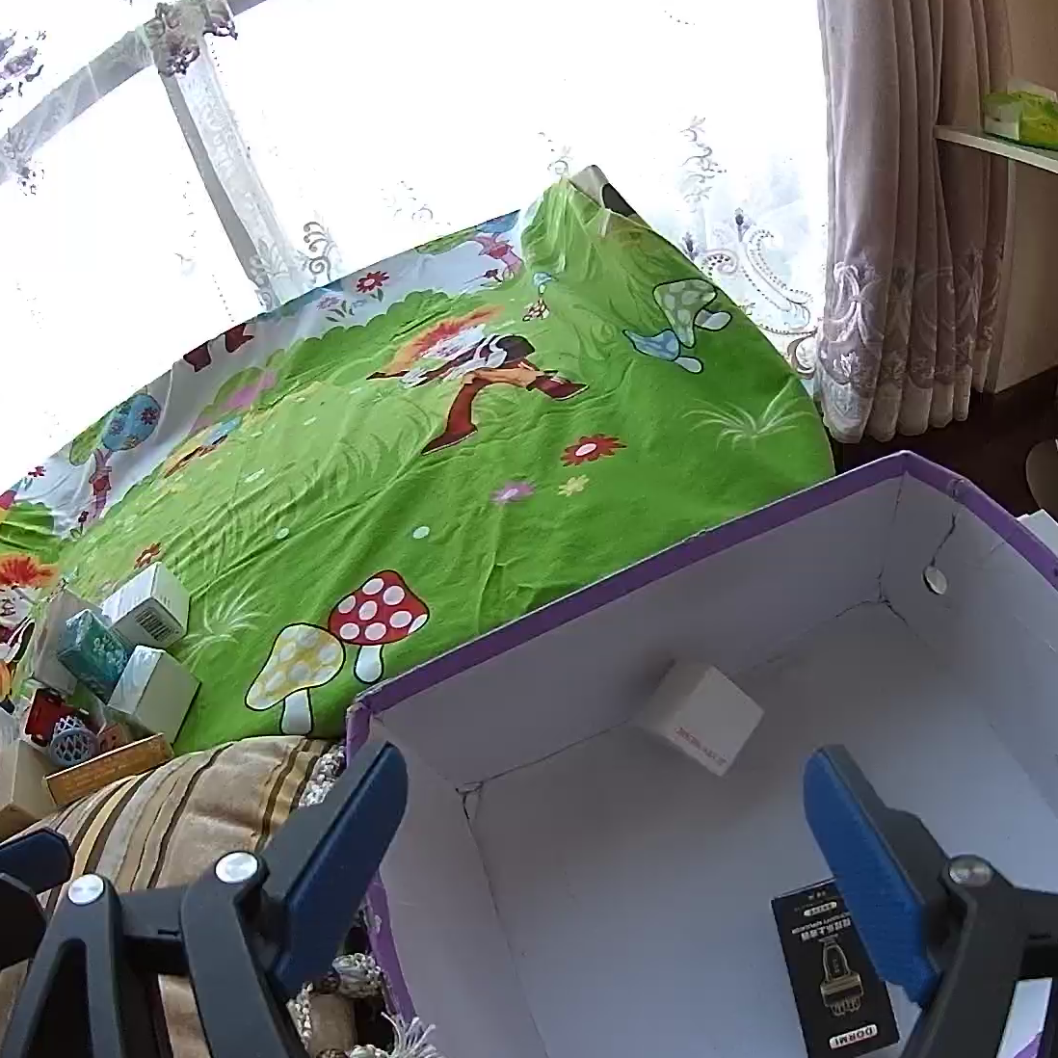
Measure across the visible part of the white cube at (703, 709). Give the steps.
Actual size ~ 4.1 cm
Edges: (677, 750), (726, 676)
Apparent size = sqrt((726 - 677)**2 + (750 - 676)**2) = 89 px
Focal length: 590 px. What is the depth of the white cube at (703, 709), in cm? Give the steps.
Distance = focal length * actual size / apparent size = 590 * 4.1 / 89 = 27.2 cm
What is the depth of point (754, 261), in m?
0.933
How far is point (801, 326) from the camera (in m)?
1.042
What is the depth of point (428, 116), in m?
0.570
